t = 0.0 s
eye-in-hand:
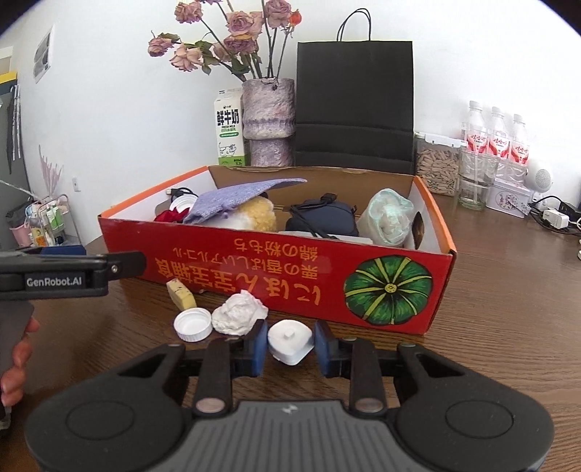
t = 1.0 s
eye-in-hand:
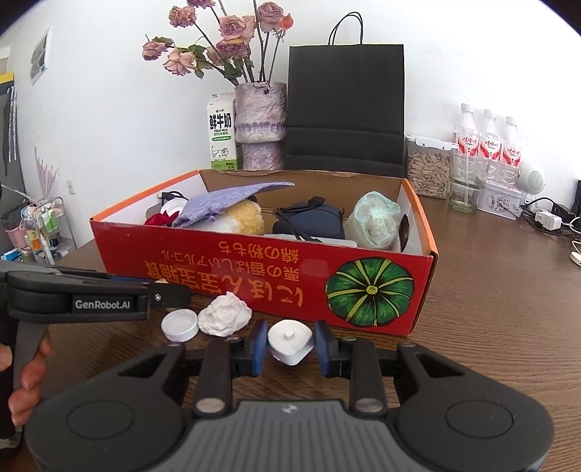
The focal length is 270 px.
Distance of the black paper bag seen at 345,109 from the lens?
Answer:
485 mm
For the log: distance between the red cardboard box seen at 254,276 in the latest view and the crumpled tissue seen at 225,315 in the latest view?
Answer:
36 mm
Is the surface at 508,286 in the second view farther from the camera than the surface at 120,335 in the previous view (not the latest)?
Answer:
yes
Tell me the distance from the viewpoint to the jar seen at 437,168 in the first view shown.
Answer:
476 mm
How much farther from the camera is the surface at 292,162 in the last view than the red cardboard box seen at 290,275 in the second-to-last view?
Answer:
389 mm
